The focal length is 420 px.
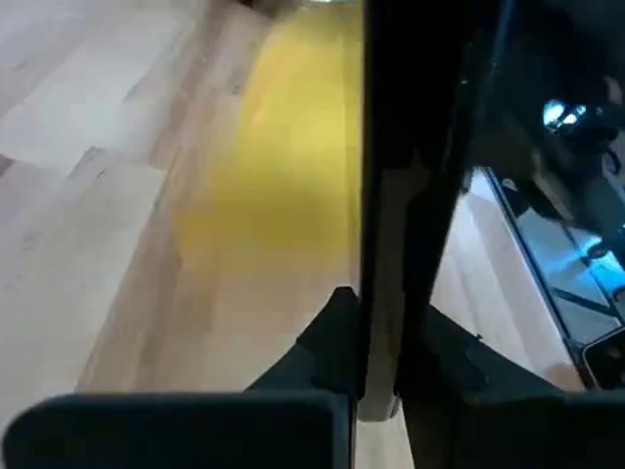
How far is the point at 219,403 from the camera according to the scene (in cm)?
3.6

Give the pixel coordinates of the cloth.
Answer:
(284, 170)

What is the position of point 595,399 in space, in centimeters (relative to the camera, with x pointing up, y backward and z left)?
(-1.4, -3.5, -2.4)

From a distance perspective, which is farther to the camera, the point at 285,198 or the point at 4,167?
the point at 285,198

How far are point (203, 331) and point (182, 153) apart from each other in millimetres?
133

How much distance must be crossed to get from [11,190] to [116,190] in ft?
0.154

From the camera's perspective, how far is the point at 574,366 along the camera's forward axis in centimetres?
31.1

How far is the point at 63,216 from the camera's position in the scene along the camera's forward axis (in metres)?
0.215

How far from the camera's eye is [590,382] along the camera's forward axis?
29.5 cm

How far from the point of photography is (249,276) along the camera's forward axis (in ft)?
0.782

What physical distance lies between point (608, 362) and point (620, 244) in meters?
2.699

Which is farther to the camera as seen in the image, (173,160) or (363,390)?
(173,160)

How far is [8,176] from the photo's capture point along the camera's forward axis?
0.217 metres

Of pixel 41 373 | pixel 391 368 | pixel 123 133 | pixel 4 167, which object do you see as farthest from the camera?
pixel 123 133

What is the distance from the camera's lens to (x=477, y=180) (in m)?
0.471

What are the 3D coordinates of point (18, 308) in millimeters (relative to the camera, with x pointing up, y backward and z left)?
(-30, -177, 119)

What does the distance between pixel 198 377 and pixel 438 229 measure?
15.7cm

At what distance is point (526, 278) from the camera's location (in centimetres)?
37.2
